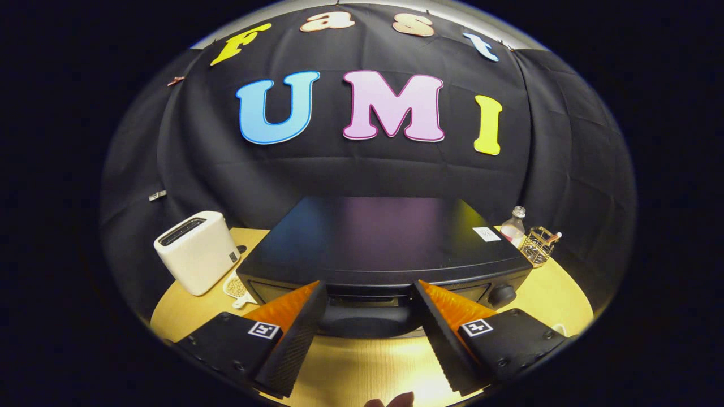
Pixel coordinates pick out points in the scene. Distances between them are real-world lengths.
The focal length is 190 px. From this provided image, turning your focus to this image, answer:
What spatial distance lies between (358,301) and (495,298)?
0.151 m

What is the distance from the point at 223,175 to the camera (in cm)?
59.6

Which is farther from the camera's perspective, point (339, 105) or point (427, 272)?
point (339, 105)

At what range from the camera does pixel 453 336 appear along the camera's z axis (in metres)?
0.063

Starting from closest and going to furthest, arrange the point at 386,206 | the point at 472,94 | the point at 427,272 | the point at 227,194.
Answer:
the point at 427,272 → the point at 386,206 → the point at 472,94 → the point at 227,194

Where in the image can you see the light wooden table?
(362,367)

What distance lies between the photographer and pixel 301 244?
0.194m

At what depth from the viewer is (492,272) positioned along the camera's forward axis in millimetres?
141

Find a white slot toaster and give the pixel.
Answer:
[197, 251]

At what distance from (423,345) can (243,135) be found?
0.879m

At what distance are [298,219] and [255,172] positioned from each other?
531 millimetres

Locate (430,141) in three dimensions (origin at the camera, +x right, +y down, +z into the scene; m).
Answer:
(0.229, -0.291, 0.607)

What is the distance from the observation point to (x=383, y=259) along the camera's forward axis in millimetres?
172

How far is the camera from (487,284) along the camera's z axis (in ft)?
0.471

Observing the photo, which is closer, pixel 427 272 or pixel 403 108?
pixel 427 272

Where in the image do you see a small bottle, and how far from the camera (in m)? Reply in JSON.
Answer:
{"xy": [513, 227], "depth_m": 0.322}

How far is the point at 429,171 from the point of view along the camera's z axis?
2.166 feet

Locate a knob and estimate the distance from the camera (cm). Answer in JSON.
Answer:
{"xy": [501, 294], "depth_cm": 14.2}

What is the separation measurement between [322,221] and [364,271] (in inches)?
4.47

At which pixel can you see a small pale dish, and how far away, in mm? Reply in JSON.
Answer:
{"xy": [237, 288], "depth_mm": 297}

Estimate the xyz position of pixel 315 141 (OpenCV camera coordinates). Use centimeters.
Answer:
(-18.2, -27.7, 58.7)

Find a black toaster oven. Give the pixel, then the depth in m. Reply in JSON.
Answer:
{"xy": [379, 238], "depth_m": 0.206}

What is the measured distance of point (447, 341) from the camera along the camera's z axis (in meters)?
0.061
